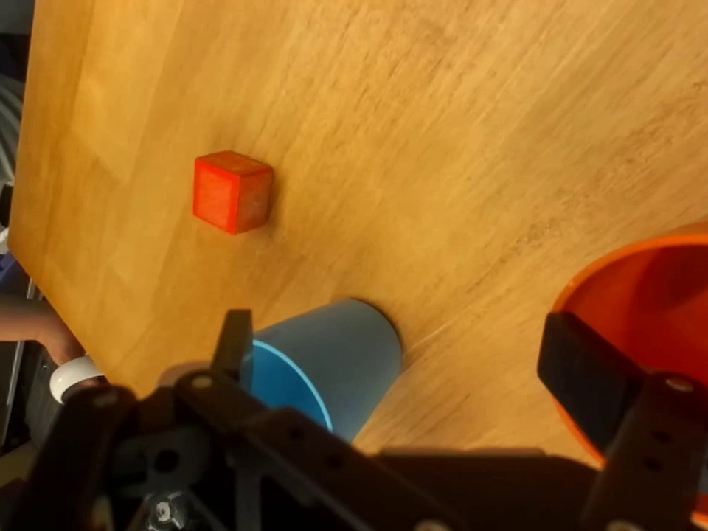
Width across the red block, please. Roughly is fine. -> Roughly 0.05 m.
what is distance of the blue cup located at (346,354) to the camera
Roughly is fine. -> Roughly 0.25 m.
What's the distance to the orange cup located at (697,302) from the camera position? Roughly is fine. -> Roughly 0.20 m.
